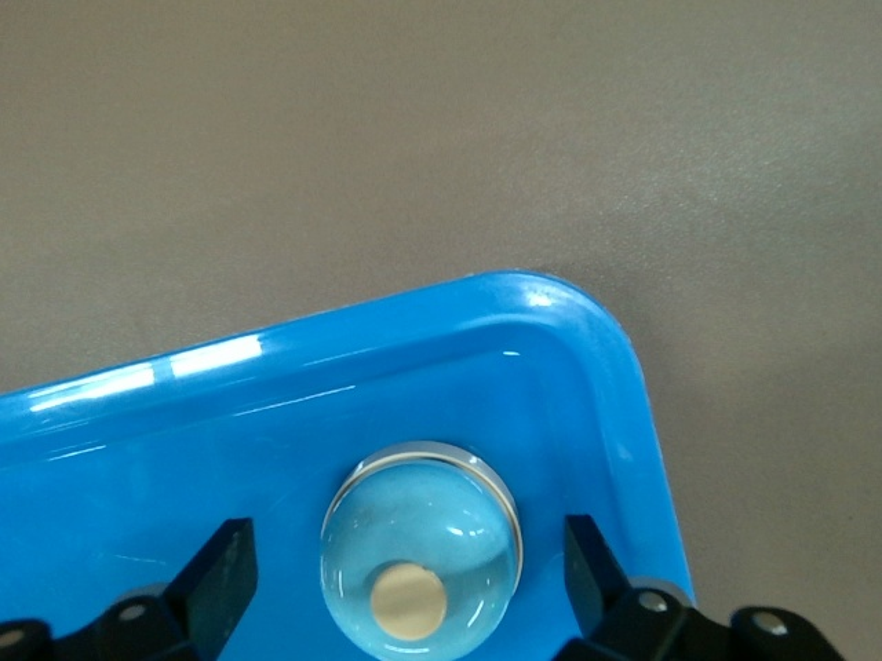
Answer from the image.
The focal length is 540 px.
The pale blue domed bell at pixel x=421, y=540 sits 2.1 centimeters from the gripper's fingertips.
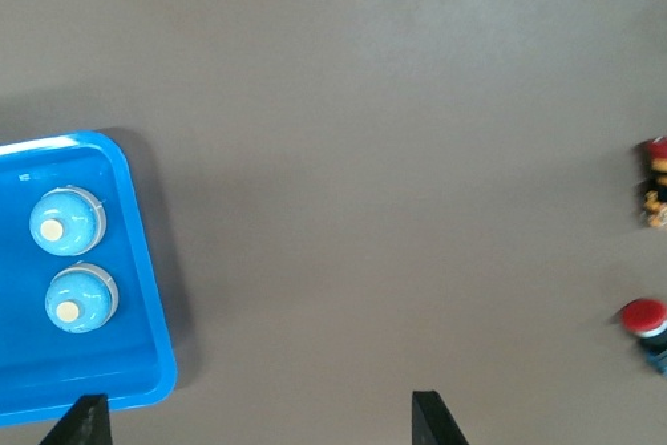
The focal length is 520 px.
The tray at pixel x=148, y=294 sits 32.5 centimeters from the gripper's fingertips.
